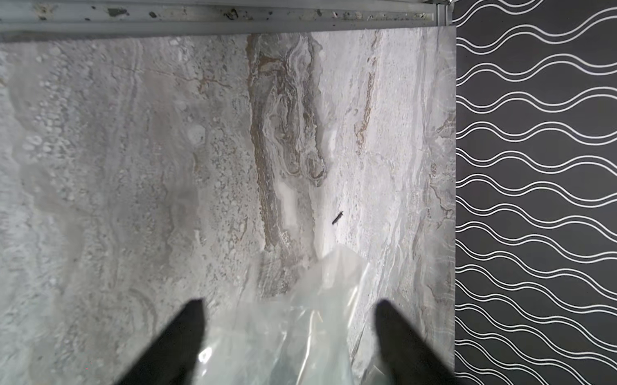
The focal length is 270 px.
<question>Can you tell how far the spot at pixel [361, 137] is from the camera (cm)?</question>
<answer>I'd say 25.6 centimeters.</answer>
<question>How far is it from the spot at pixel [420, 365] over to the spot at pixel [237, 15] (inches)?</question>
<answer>They're about 7.0 inches apart.</answer>
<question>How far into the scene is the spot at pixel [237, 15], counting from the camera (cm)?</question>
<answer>15.6 centimeters from the camera.</answer>
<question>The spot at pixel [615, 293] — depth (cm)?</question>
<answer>Roughly 41.7 centimeters from the viewpoint.</answer>
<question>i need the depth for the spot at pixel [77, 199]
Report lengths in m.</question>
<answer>Close to 0.115 meters.</answer>
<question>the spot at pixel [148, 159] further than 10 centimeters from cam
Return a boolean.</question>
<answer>true</answer>
